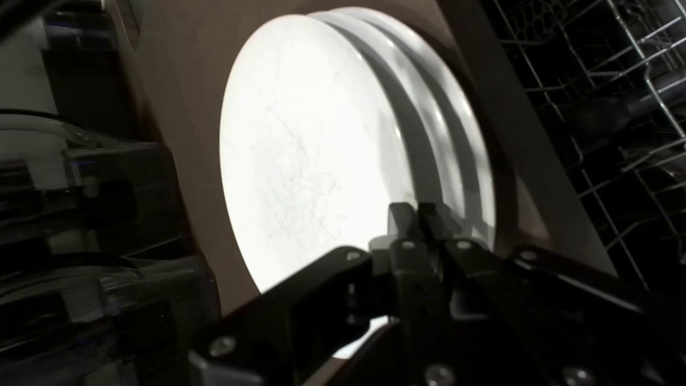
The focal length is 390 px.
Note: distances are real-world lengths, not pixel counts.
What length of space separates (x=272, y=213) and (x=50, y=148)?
0.41 m

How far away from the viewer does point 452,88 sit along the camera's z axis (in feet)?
0.55

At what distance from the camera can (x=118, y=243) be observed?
0.55 m

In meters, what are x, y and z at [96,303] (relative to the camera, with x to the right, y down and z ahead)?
(-0.296, 0.130, 0.467)

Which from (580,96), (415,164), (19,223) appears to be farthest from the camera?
(19,223)

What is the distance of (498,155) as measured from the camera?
0.562ft

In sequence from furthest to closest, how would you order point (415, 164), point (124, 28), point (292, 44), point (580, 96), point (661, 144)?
point (124, 28)
point (580, 96)
point (661, 144)
point (292, 44)
point (415, 164)

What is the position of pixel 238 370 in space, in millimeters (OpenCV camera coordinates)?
(-22, 36, 81)

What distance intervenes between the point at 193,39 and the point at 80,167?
0.24m

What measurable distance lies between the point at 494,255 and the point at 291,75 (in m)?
0.14

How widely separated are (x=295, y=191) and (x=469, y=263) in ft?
0.41

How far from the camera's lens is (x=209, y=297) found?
1.724 feet

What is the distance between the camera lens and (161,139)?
1.939ft

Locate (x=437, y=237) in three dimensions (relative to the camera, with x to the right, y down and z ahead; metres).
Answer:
(0.033, 0.016, 0.141)

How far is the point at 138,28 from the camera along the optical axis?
56.6 cm

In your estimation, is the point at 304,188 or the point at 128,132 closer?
the point at 304,188

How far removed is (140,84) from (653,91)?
0.66 m

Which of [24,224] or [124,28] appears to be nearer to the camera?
[24,224]

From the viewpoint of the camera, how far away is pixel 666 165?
0.38 m

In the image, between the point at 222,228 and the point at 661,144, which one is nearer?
the point at 661,144

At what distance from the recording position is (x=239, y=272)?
1.482 feet

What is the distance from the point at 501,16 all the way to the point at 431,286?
0.41 meters

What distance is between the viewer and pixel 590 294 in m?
0.10
